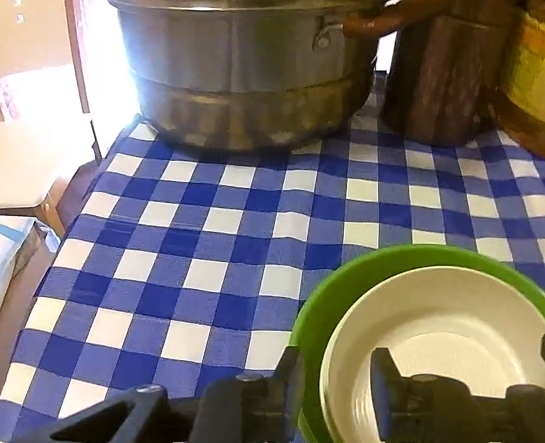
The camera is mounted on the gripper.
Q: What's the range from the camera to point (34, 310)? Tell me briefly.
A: About 11.8 in.
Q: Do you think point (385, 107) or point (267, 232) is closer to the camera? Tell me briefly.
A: Point (267, 232) is closest.
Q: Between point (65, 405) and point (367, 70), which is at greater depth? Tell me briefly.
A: That's point (367, 70).
